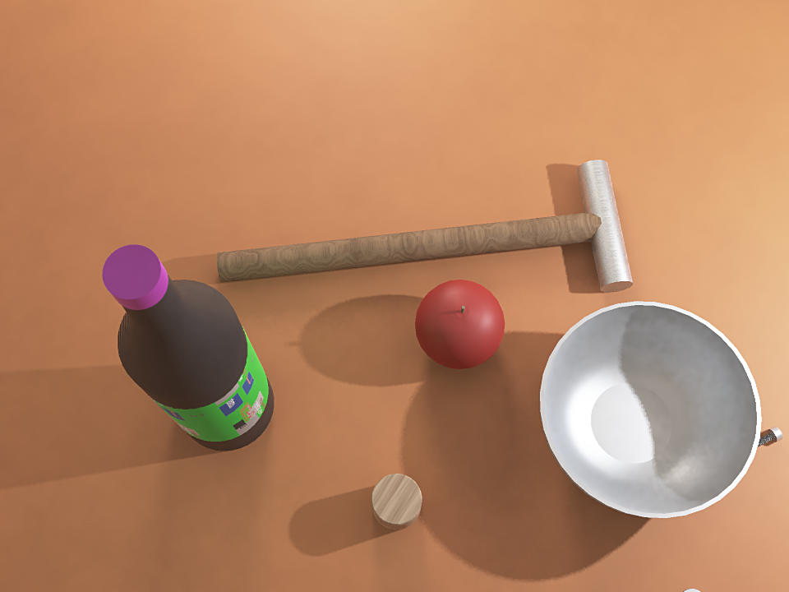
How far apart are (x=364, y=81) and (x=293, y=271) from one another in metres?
0.20

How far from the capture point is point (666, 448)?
2.511 feet

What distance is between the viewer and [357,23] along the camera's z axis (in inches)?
35.41

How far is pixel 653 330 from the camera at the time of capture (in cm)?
76.6

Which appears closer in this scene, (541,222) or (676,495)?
(676,495)

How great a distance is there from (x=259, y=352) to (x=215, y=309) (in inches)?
8.30

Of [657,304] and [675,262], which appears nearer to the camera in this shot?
[657,304]

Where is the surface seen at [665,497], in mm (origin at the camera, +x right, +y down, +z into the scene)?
(204, 152, 732)

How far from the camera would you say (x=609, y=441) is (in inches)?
30.22

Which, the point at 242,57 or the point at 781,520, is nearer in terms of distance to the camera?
the point at 781,520

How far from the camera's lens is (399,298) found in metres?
0.81

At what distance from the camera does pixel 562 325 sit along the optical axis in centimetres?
80.3

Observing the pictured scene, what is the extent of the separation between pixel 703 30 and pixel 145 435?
0.61 meters

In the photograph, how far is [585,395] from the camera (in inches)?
30.61

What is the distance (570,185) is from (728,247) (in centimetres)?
14.3

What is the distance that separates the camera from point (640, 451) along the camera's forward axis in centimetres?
76.5

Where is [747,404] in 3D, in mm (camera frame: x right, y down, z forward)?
(264, 82, 728)
